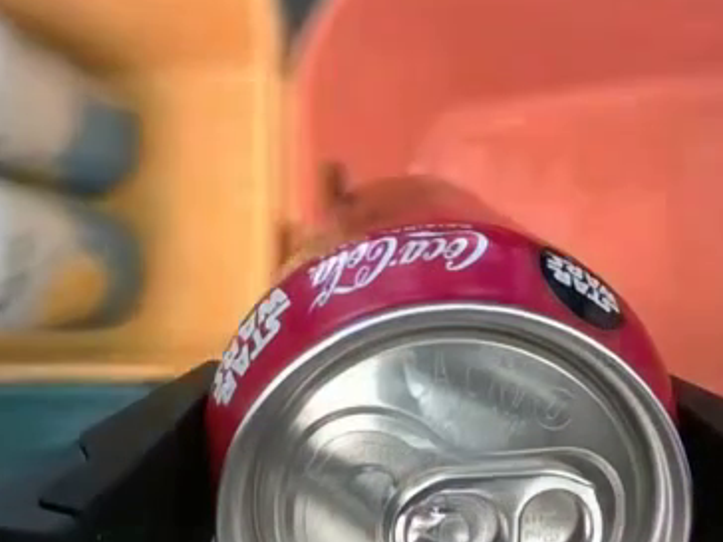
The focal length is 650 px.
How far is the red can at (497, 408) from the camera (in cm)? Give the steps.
Physical size ≈ 5.9 cm
Edges: (207, 408), (674, 408)
Size in pixels = 674 - 207 = 467 px
Depth = focal length · physical size / size in pixels = 650 · 5.9 / 467 = 8.2 cm
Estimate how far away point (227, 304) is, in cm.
33.8
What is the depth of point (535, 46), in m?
0.274
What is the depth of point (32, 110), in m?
0.271
